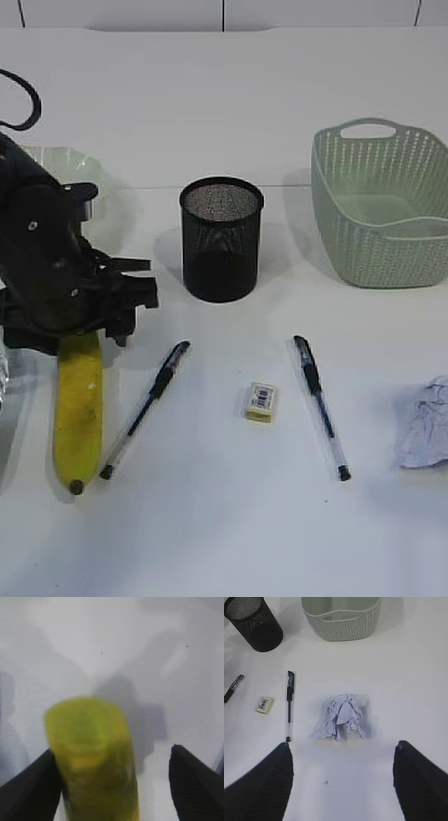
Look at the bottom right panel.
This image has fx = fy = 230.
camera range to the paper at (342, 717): 386 millimeters
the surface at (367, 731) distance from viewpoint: 408 millimeters
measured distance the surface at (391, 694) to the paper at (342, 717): 108 millimeters
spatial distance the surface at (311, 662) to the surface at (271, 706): 122 millimeters
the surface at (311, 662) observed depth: 486 millimeters
